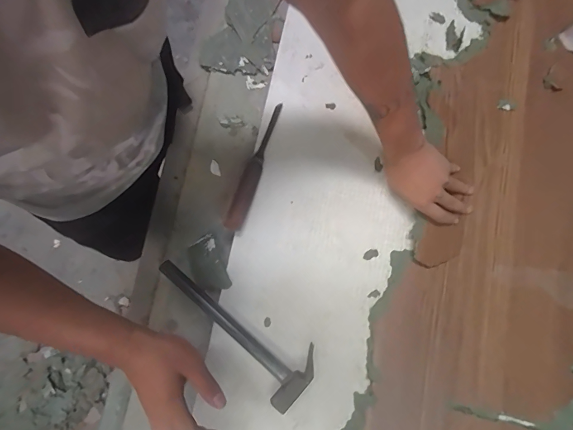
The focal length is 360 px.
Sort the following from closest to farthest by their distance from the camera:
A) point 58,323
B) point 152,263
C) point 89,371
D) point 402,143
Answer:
1. point 58,323
2. point 402,143
3. point 152,263
4. point 89,371

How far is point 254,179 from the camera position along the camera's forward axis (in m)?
0.589

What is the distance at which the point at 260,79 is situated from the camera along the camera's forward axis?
708 millimetres

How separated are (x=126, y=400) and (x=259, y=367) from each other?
0.232 m

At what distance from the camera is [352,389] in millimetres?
553

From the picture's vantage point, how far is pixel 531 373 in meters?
0.567

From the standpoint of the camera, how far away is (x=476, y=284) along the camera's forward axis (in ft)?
1.926

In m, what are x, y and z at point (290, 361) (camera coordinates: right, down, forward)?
(0.006, 0.231, 0.562)

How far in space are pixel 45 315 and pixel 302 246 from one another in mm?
358

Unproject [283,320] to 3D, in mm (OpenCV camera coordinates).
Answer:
(-5, 167, 567)

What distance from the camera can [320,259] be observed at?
0.590 metres

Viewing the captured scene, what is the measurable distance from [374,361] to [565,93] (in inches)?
23.63

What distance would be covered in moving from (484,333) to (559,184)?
0.955ft

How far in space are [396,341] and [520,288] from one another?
22.6cm

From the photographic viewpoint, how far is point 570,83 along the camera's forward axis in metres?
0.667

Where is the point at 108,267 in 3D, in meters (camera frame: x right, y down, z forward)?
(-0.631, 0.185, 1.268)

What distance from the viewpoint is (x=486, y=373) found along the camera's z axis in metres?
0.563

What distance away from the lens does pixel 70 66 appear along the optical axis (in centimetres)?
26.8

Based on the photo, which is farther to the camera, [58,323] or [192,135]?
[192,135]

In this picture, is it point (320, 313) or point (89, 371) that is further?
point (89, 371)

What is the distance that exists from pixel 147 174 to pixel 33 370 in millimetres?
1064

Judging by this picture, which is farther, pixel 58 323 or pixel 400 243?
pixel 400 243

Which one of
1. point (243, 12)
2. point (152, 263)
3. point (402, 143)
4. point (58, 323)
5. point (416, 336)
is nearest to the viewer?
point (58, 323)
